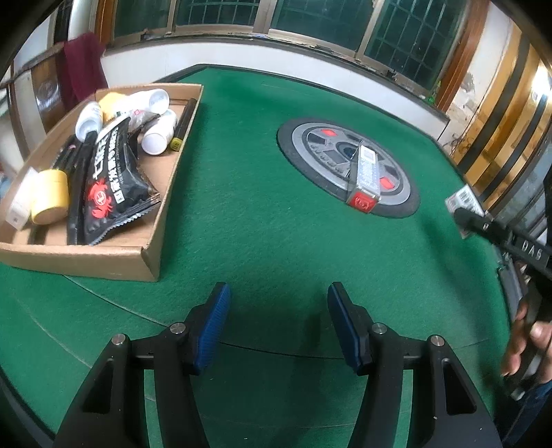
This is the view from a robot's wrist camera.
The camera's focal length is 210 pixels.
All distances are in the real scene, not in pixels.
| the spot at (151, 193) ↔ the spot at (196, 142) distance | 0.120m |
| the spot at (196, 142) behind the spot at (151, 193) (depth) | 0.091m |
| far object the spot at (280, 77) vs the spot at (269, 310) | The spot at (280, 77) |
